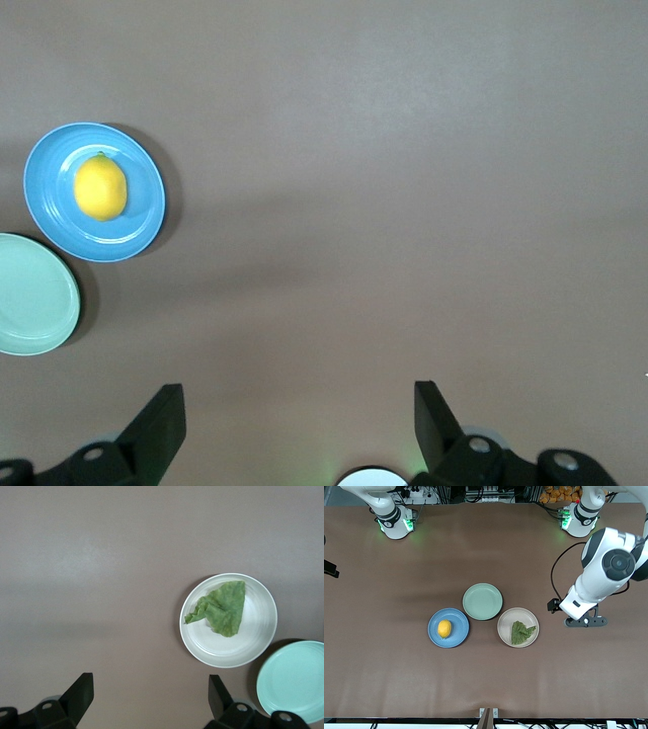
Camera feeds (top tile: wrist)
Say the depth of the lemon at 101,189. Give it in centimetres. roughly 50.8cm
Say the depth of the blue plate at 137,217. Give it in centimetres. roughly 57.2cm
Is the lemon at 101,189 more than 16cm in width? Return a boolean. false
